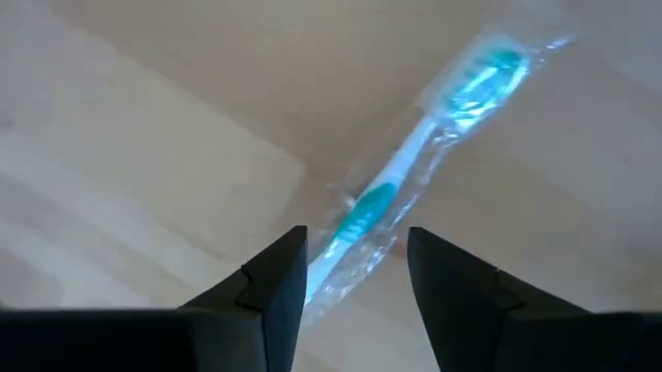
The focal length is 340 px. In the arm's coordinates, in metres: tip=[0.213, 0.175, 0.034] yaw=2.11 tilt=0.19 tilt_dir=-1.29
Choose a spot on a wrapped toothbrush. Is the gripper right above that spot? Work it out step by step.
Wrapped toothbrush: pixel (415, 155)
Where the gripper would land: (371, 196)
Offset right in the picture: about 0.018 m
Offset up in the picture: about 0.018 m
Picture right, in the arm's axes = (cos(yaw), sin(yaw)) = (cos(2.11), sin(2.11)) = (-0.513, 0.858)
Picture up, in the arm's axes = (-sin(yaw), cos(yaw)) = (-0.858, -0.513)
Move = offset right * picture right + offset up * picture up = 0.018 * (-0.513, 0.858) + 0.018 * (-0.858, -0.513) = (-0.025, 0.006) m
New position = tip + move = (0.213, 0.175) + (-0.025, 0.006) = (0.188, 0.181) m
Length of the move = sqrt((-0.025)^2 + 0.006^2) = 0.026 m
Lined up (within 0.02 m)? 0.026 >= 0.02, so no
